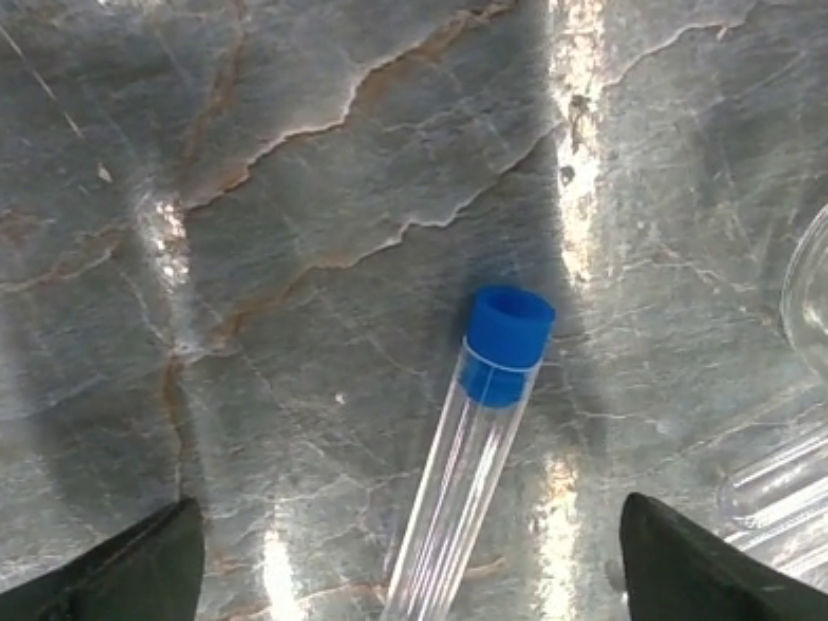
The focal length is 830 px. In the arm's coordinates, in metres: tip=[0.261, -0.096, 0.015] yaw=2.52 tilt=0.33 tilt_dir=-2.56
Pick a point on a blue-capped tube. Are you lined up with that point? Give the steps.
Blue-capped tube: pixel (514, 320)
Where the gripper would land: (405, 490)
Offset right in the image ≈ 0.016 m
Offset up in the image ≈ 0.039 m
Image right, in the arm's axes = (cos(yaw), sin(yaw)) = (cos(2.52), sin(2.52)) = (-0.813, 0.582)
Image up, in the arm's axes = (-sin(yaw), cos(yaw)) = (-0.582, -0.813)
Move = offset right × image right + offset up × image up = 0.016 × (-0.813, 0.582) + 0.039 × (-0.582, -0.813) = (-0.036, -0.022) m
Goal = tip + move = (0.261, -0.096) + (-0.036, -0.022) = (0.225, -0.118) m
Distance to move = √((-0.036)² + (-0.022)²) = 0.042 m
Lined up (within 0.02 m)? 0.042 ≥ 0.02, so no
